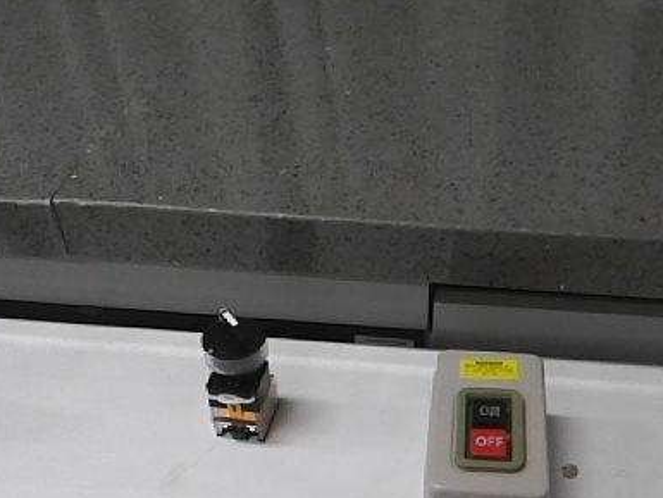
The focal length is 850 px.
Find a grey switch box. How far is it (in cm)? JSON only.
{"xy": [488, 474], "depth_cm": 39.6}
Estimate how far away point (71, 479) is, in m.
0.466
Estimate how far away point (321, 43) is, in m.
0.667
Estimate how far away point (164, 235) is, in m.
0.499
